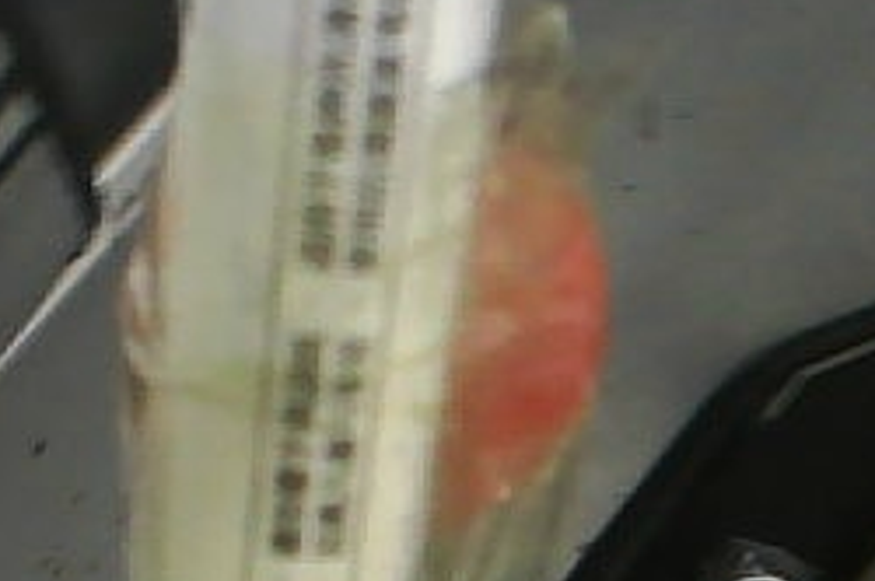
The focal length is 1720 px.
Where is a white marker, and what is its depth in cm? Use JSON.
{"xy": [295, 288], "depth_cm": 8.7}
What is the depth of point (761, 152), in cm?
105.1
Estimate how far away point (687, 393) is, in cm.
104.2
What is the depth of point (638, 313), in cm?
104.4
